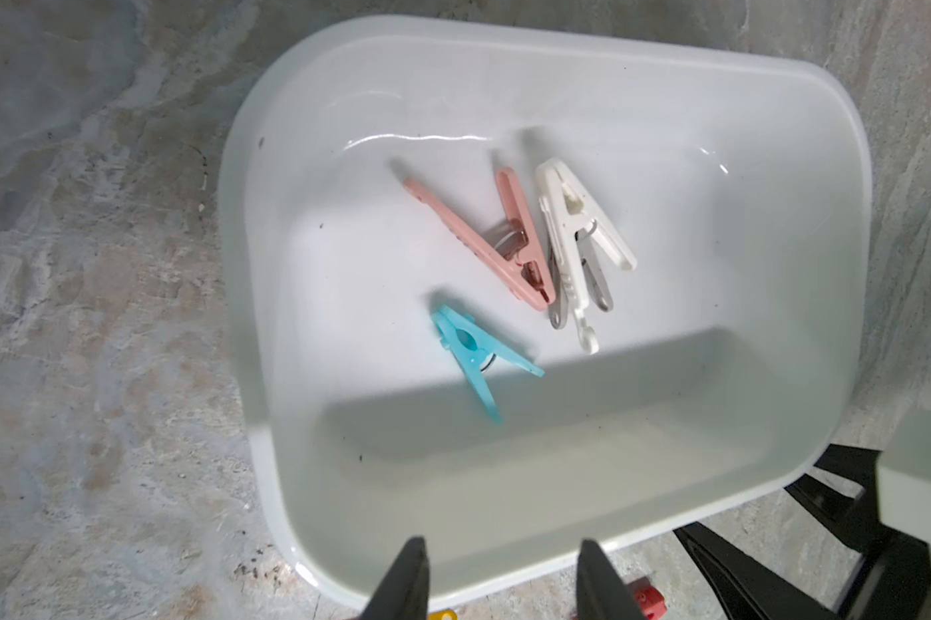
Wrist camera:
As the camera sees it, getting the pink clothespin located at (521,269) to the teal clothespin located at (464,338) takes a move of 2.5 cm to the left, 2.9 cm down and 0.3 cm back.
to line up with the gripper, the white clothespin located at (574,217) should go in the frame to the left.
